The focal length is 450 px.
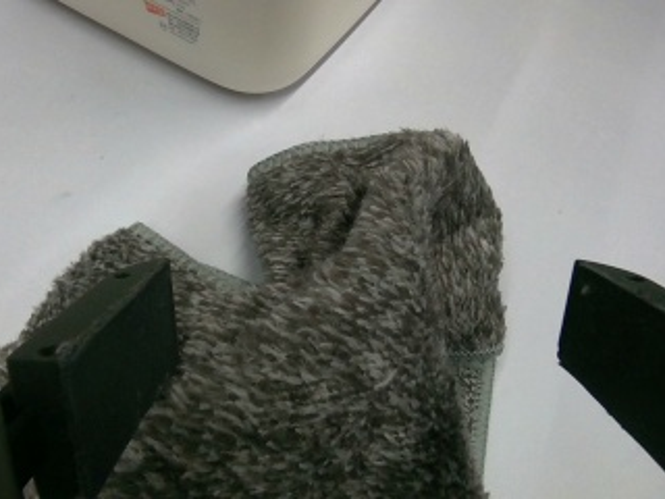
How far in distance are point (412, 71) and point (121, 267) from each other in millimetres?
182

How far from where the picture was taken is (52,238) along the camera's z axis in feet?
0.549

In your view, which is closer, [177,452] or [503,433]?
[177,452]

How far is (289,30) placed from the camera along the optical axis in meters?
0.180

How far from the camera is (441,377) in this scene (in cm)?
10.6

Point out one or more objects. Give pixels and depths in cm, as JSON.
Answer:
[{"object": "cream plastic tub", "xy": [231, 40], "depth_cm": 17.8}]

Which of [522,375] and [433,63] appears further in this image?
[433,63]

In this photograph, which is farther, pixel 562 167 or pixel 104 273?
pixel 562 167

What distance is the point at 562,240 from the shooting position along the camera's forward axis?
207 millimetres

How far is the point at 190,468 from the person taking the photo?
90 millimetres

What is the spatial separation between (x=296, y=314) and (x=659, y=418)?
6.6 cm

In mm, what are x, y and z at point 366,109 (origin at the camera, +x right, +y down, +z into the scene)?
(17, -70, 227)

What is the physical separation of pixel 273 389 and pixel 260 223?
0.282 feet

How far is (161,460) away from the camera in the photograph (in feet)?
0.278

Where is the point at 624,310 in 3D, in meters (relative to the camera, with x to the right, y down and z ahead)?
(0.049, 0.010, 0.075)

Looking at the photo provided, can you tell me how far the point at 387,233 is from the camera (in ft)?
0.352

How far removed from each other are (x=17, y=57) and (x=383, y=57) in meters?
0.179

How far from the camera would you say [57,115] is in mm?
193
